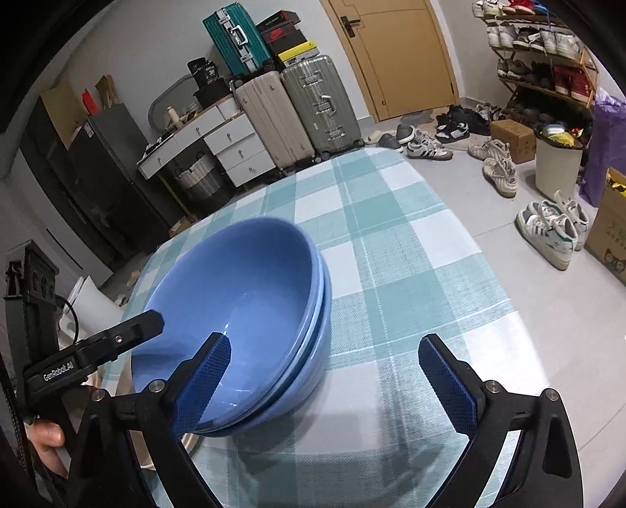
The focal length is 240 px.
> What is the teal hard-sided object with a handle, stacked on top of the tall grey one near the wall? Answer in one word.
Suitcase
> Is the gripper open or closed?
The gripper is open.
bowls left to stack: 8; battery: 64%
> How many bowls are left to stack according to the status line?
8 bowls
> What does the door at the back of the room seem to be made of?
It seems to be made of wood.
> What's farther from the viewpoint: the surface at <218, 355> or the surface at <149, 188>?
surface at <149, 188>
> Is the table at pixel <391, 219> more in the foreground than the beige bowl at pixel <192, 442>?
No.
